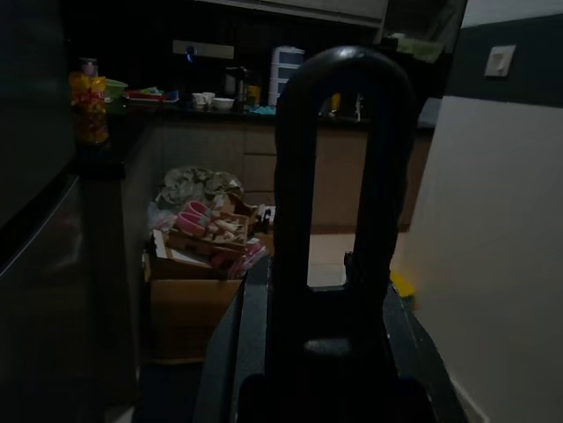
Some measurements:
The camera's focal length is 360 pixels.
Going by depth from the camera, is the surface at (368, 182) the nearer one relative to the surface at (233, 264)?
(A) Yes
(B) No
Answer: A
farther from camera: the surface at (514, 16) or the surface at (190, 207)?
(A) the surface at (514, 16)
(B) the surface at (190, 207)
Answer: B
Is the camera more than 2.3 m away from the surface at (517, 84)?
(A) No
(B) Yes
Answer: A
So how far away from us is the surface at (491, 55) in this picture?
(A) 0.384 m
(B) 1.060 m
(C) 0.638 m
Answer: B
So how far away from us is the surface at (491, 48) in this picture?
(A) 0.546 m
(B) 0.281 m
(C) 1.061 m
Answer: C
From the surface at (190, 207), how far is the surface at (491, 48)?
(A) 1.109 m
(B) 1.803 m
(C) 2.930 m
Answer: A
